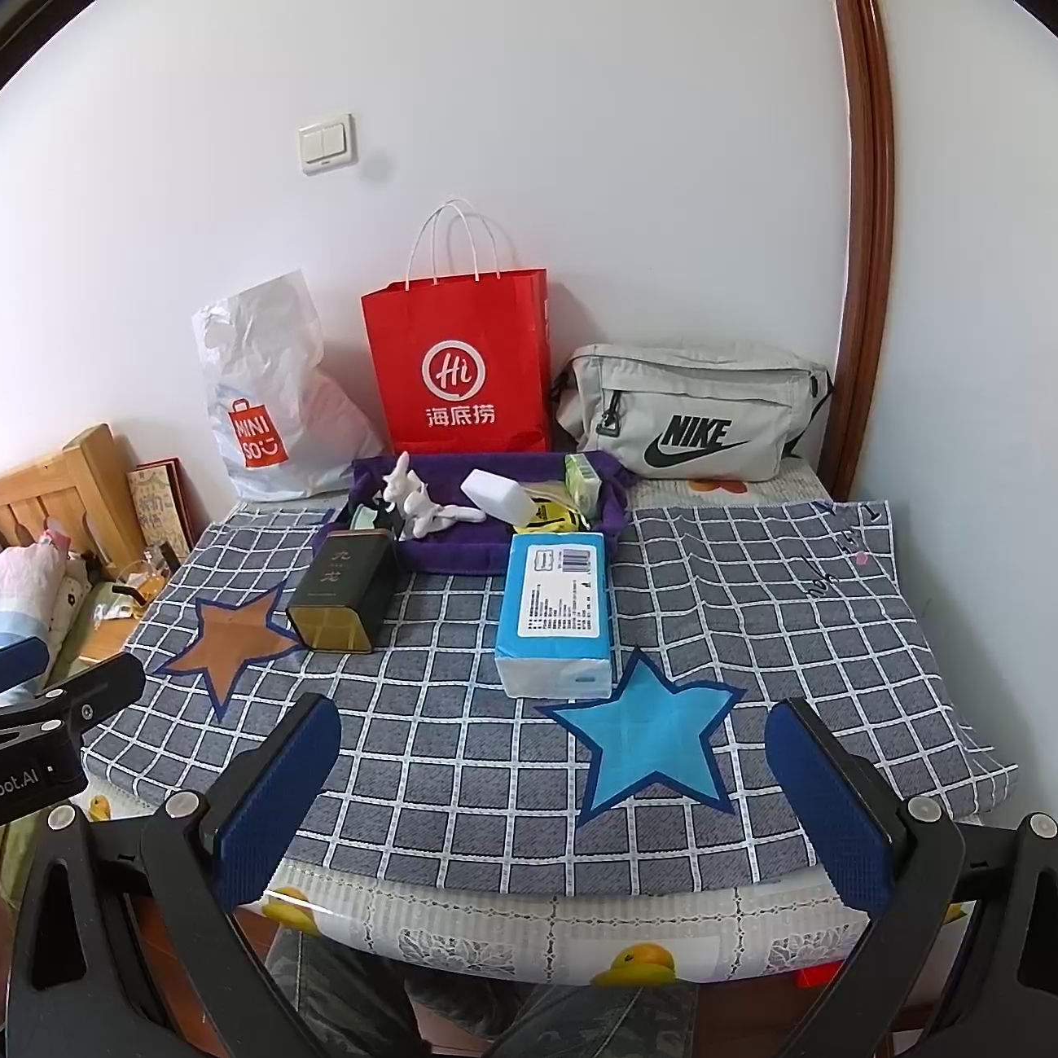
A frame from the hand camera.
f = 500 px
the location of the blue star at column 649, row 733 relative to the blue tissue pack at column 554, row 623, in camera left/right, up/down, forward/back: 7.4 cm right, 8.5 cm down and 2.7 cm back
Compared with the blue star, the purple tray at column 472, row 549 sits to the left in the photo.
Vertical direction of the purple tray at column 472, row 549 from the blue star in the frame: up
